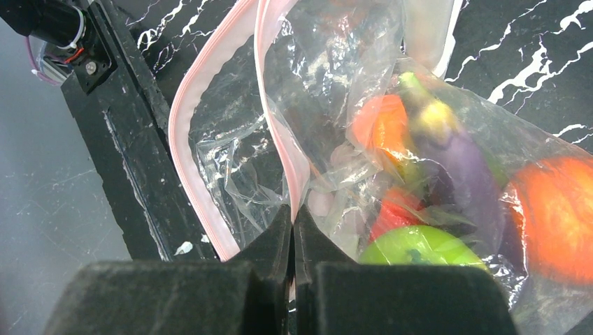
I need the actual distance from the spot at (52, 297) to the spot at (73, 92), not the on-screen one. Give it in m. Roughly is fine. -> 0.32 metres
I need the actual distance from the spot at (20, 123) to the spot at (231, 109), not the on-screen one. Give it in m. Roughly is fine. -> 0.43 metres
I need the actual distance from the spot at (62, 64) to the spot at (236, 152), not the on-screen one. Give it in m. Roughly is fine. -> 0.36 metres
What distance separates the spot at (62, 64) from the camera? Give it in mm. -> 472 millimetres
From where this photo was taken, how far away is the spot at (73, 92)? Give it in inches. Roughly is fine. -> 18 inches
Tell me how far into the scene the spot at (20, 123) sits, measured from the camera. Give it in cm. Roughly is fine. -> 51 centimetres
